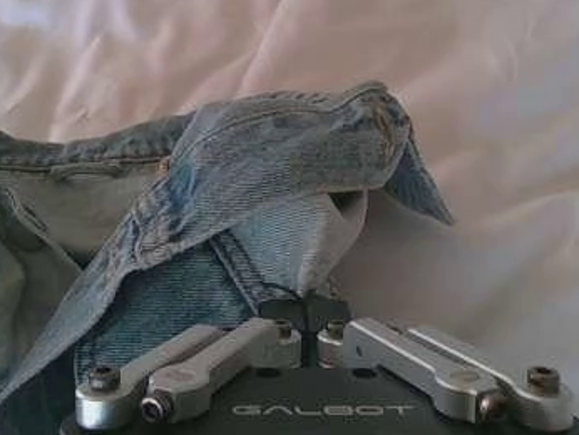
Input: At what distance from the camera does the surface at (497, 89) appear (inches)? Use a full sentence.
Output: From where the picture was taken, the surface at (497, 89) is about 16.0 inches away.
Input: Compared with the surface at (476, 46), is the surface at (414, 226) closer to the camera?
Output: yes
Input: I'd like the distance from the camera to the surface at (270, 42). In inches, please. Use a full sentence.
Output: The scene depth at the surface at (270, 42) is 18.2 inches.
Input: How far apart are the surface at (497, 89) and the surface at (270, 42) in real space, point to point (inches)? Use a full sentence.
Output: The estimated distance from the surface at (270, 42) to the surface at (497, 89) is 6.3 inches.
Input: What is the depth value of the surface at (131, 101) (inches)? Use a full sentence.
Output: The distance between the lens and the surface at (131, 101) is 18.0 inches.
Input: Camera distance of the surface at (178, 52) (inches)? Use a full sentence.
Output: The camera is separated from the surface at (178, 52) by 18.8 inches.
